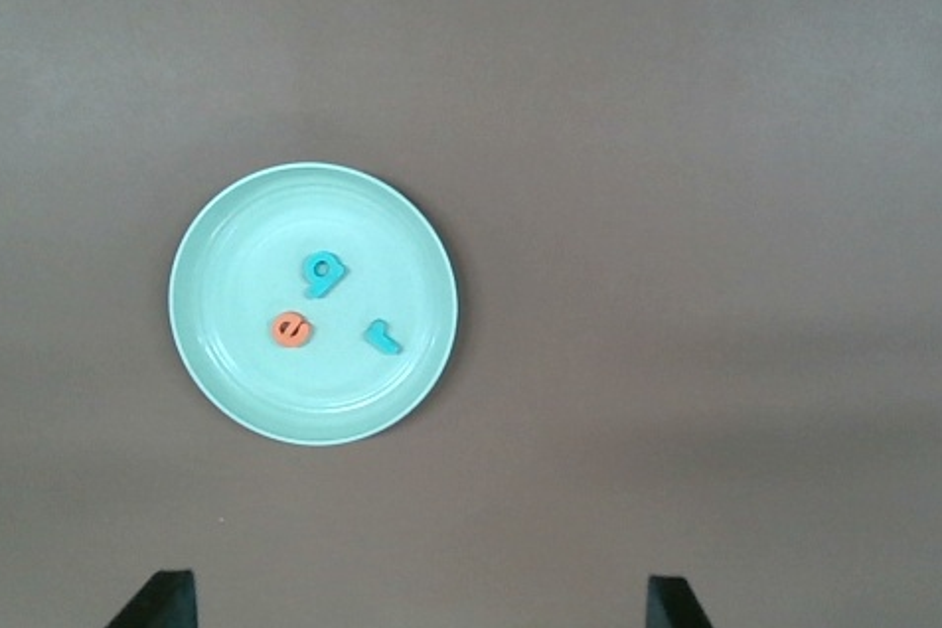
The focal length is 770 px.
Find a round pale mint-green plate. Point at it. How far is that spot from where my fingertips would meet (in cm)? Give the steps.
Where the fingertips would meet: at (428, 593), depth ≈ 16.4 cm
Round pale mint-green plate: at (336, 390), depth ≈ 55.8 cm
Ahead = object depth − fingertip depth = 55.8 − 16.4 = 39.4 cm
Right of the fingertips ≈ -9.3 cm
Down from the fingertips ≈ -0.5 cm
Straight-line distance = √(ahead² + right² + down²) = √(39.4² + (-9.3)² + (-0.5)²) = 40.5 cm
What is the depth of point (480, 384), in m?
0.56
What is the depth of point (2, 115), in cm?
52.7
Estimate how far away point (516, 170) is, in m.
0.54
